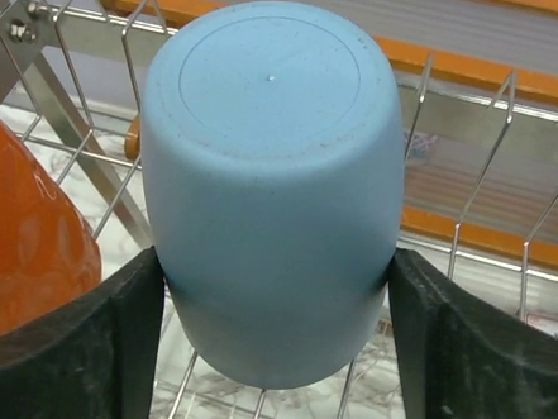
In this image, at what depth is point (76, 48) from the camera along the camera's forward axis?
0.256m

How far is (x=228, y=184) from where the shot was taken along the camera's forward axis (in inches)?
3.65

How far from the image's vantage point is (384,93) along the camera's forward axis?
0.100 metres

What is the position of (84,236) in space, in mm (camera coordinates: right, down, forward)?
(-72, 10, 188)

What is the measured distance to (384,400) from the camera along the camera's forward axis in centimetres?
49.1

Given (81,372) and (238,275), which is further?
(238,275)

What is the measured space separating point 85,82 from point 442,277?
2.121ft

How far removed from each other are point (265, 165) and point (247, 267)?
0.026 metres

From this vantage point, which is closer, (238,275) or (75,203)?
(238,275)

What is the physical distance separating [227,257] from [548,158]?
0.574 ft

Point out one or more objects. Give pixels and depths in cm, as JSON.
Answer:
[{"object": "upside-down light blue cup", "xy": [267, 167], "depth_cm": 9.1}]

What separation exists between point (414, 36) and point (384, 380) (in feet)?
1.083

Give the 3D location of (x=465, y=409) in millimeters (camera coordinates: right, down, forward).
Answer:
(30, 32, 79)

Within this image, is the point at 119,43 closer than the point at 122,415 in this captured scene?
No

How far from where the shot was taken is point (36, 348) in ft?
0.264

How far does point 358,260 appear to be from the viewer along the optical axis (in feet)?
0.377

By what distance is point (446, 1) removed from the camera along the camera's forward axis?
37.0 cm

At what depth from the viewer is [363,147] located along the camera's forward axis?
0.095m
